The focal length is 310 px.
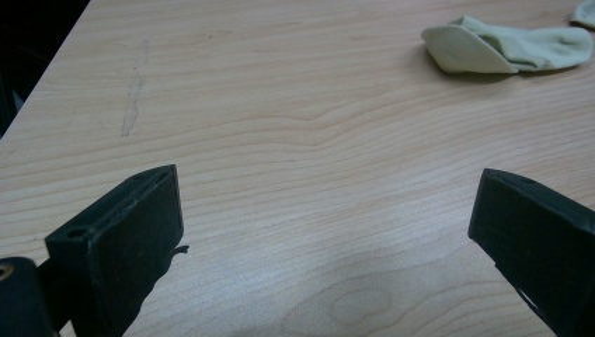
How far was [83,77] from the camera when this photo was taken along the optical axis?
0.837 ft

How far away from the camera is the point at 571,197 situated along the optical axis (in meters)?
0.15

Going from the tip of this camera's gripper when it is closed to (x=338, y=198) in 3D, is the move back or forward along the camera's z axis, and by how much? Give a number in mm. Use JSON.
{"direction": "forward", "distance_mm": 44}

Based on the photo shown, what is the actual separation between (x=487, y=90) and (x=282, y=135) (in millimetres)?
154

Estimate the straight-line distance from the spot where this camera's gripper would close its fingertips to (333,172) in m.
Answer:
0.06

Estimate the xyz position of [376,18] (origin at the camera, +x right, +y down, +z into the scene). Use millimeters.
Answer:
(83, -158, 320)

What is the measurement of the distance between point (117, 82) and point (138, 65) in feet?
0.09

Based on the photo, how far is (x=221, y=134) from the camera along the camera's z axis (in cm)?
19.7

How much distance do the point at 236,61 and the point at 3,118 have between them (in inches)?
40.27

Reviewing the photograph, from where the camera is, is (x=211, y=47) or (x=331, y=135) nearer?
(x=331, y=135)

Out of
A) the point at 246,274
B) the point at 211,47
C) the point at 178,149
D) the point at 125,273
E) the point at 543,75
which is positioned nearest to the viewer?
the point at 125,273

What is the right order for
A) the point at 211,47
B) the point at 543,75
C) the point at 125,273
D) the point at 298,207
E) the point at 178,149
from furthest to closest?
the point at 211,47 → the point at 543,75 → the point at 178,149 → the point at 298,207 → the point at 125,273

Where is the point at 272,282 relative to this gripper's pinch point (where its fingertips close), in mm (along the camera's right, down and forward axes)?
(-20, 41, 15)

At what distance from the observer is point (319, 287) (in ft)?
0.41

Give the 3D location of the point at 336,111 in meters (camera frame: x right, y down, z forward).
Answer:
(0.026, -0.039, 0.209)

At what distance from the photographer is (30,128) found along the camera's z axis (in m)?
0.21

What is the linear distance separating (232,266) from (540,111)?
219 mm

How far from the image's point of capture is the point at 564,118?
196 millimetres

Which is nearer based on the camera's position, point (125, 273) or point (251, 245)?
point (125, 273)

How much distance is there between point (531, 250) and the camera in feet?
0.24

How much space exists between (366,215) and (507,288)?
0.06m

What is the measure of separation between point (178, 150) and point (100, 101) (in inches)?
3.78

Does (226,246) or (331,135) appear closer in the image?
(226,246)

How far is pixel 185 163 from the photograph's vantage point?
0.18m

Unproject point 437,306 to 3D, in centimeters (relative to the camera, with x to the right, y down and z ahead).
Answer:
(5.5, 5.4, 11.9)

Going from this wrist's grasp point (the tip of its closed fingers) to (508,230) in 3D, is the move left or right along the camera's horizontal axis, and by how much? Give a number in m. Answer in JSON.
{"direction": "right", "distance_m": 0.045}

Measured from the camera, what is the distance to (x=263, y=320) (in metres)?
0.12
